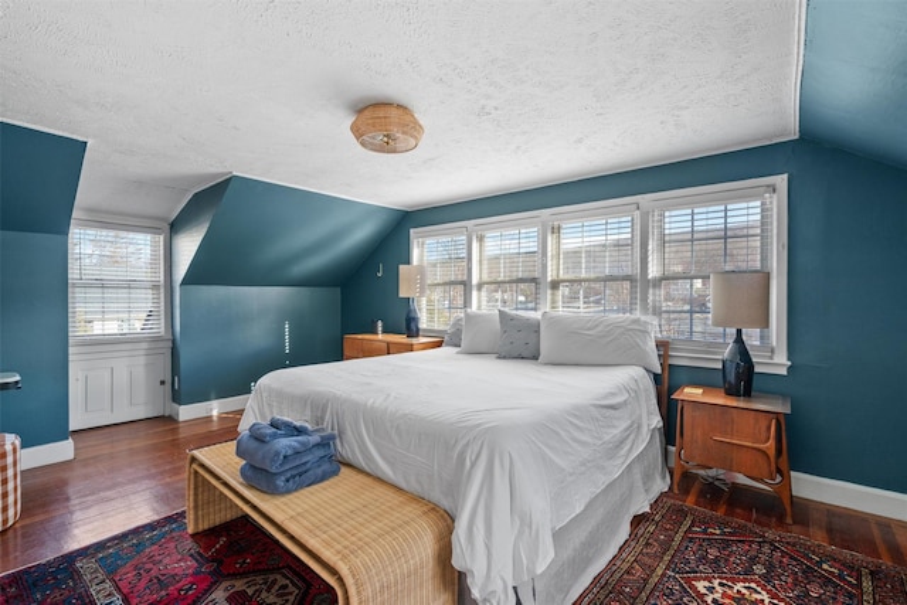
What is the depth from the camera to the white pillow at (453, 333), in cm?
405.5
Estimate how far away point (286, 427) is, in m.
1.97
